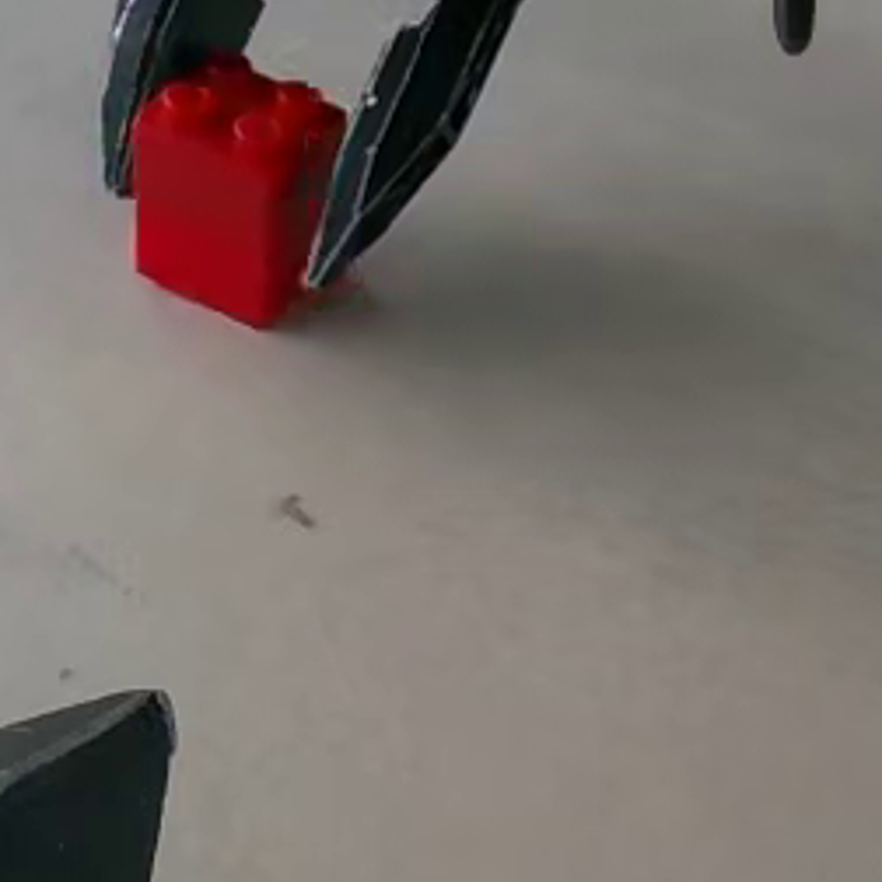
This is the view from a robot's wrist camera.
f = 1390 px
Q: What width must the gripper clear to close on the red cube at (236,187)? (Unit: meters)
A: 0.04 meters
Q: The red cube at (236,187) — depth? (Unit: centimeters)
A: Approximately 26 centimeters.
